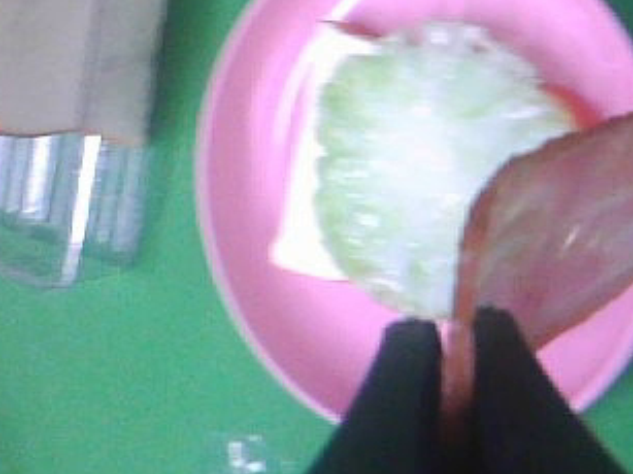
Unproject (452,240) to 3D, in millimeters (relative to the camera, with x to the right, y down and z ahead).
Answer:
(51, 1, 387)

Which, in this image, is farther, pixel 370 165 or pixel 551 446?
pixel 370 165

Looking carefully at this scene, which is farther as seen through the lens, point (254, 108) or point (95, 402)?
point (95, 402)

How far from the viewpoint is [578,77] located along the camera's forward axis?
0.380m

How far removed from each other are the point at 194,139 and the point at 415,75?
0.140 metres

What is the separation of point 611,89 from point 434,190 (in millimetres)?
77

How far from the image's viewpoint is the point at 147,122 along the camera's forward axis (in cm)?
50.4

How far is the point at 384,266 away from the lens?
0.404 meters

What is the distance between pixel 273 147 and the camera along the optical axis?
0.457 metres

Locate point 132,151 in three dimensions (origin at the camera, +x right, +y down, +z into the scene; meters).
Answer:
(-0.089, -0.042, 0.513)

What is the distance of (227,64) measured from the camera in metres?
0.442

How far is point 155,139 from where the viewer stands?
509mm

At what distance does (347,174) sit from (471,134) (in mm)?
56

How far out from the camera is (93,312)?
21.10 inches

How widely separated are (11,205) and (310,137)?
0.679ft

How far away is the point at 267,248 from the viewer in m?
0.453

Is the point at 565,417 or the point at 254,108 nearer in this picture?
the point at 565,417
